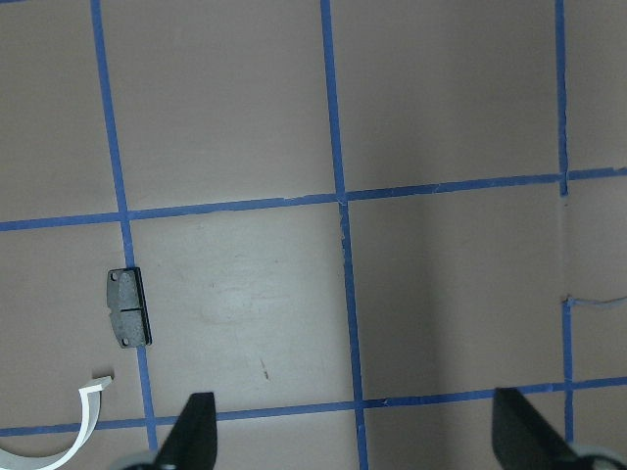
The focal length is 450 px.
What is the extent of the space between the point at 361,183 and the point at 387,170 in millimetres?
32

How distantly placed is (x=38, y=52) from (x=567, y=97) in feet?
1.854

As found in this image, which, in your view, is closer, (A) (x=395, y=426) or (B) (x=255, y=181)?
(B) (x=255, y=181)

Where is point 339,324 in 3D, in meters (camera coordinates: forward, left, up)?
(0.511, -0.024, -0.102)

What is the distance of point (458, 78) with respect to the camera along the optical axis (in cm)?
48.2

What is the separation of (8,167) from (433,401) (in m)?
0.540

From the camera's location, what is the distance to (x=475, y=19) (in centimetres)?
47.5

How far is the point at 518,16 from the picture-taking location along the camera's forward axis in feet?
1.559

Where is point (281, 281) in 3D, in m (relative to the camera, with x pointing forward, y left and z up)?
(0.506, 0.040, -0.053)

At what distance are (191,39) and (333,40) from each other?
149 mm

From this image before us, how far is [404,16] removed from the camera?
475 mm

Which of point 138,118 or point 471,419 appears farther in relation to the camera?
point 471,419

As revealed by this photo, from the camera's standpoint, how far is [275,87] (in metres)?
0.482

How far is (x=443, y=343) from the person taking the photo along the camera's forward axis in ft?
1.687

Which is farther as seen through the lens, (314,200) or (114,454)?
(114,454)

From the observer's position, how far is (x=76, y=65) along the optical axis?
1.570 ft

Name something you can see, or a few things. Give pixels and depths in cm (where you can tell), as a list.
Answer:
- dark block (128,308): 50.1 cm
- half-ring (86,431)

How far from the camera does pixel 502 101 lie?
0.485 metres
